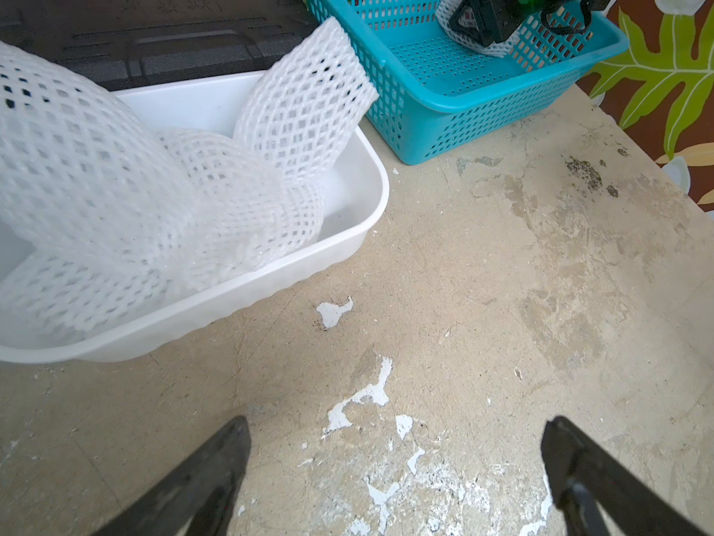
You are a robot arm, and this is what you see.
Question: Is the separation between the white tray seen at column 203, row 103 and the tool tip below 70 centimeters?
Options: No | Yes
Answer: Yes

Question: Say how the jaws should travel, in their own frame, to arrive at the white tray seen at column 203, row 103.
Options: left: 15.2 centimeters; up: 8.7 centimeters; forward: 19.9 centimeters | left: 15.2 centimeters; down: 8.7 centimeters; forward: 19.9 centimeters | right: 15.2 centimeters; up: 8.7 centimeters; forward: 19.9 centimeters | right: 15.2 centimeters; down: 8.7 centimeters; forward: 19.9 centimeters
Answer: left: 15.2 centimeters; up: 8.7 centimeters; forward: 19.9 centimeters

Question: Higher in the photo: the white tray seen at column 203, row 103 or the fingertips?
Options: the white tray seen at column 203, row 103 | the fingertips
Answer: the white tray seen at column 203, row 103

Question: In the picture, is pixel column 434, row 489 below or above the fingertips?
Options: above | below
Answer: below

